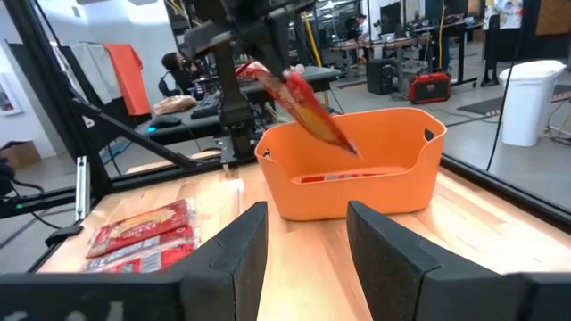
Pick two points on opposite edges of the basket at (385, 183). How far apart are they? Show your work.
Real span ~ 25.3 cm
Edge pixels: (263, 172), (440, 156)
Apparent span = sqrt((440 - 263)**2 + (172 - 156)**2) = 178 px
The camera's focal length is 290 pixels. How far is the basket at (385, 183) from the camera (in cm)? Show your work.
Depth = focal length * real span / apparent span = 290 * 25.3 / 178 = 41.2 cm
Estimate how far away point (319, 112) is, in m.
0.357
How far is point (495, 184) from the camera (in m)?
0.436
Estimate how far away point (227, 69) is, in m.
0.639
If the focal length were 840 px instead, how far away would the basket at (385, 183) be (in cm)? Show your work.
Depth = focal length * real span / apparent span = 840 * 25.3 / 178 = 119.4 cm
